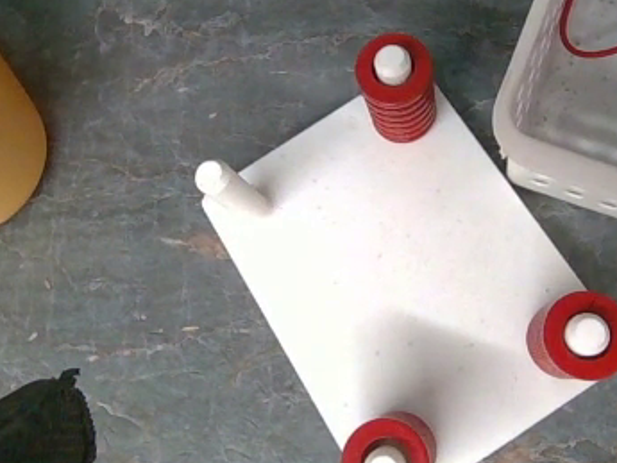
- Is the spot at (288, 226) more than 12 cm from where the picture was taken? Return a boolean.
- true
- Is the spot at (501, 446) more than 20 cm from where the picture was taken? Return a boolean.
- true
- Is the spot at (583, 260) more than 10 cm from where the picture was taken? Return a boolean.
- true
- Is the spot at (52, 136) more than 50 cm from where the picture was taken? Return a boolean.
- false
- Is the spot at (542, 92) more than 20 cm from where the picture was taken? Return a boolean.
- true
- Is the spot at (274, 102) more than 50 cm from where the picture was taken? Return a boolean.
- false
